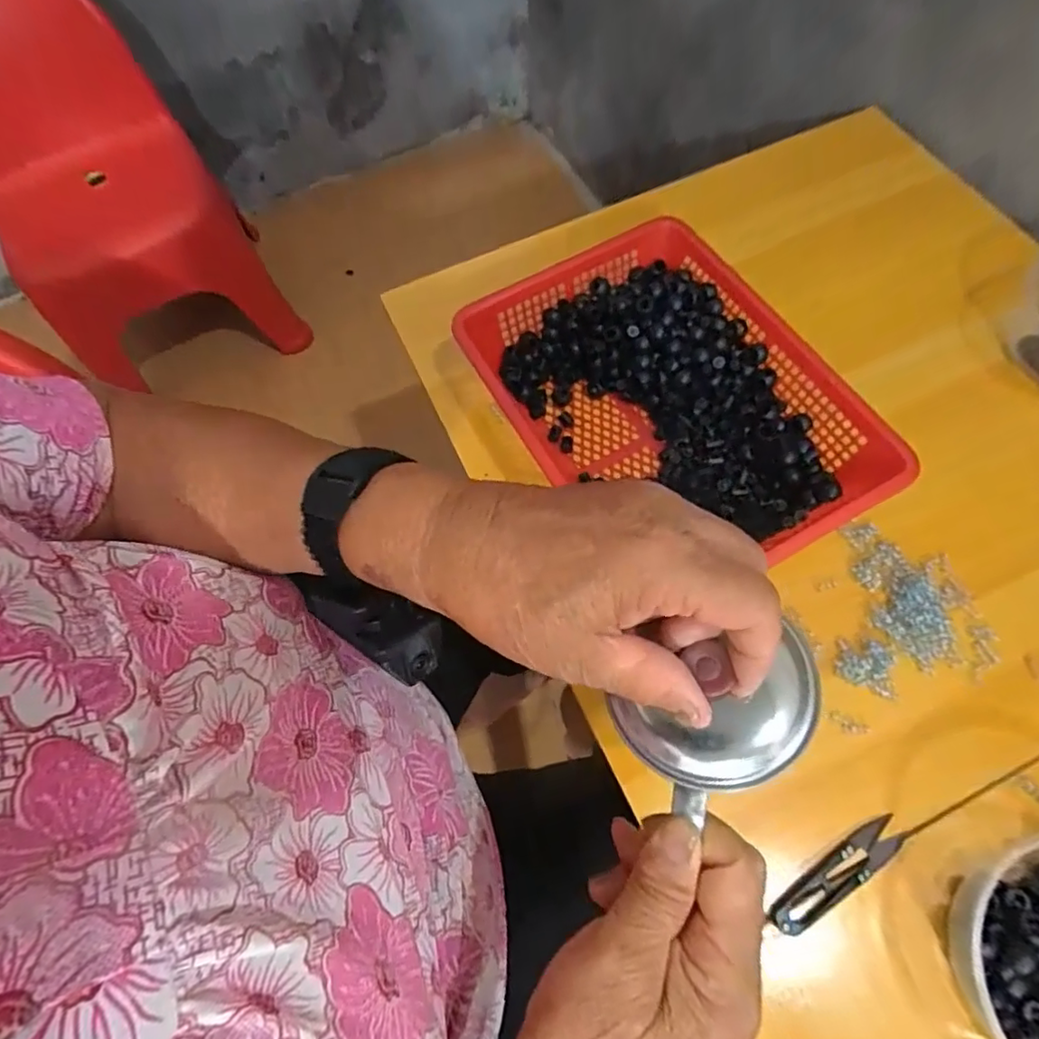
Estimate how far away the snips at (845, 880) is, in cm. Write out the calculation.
Endpoints: (769, 922), (892, 817)
Real size ≈ 10.1 cm
Size in pixels = √((892 − 769)² + (922 − 817)²) = 162 px
Focal length ≈ 580 px
Distance = focal length × real size / size in pixels = 580 × 10.1 / 162 = 36.2 cm
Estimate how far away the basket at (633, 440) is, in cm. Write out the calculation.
Endpoints: (539, 271), (811, 543)
Real size ≈ 30.9 cm
Size in pixels = √((811 − 539)² + (543 − 271)²) = 385 px
Distance = focal length × real size / size in pixels = 580 × 30.9 / 385 = 46.6 cm
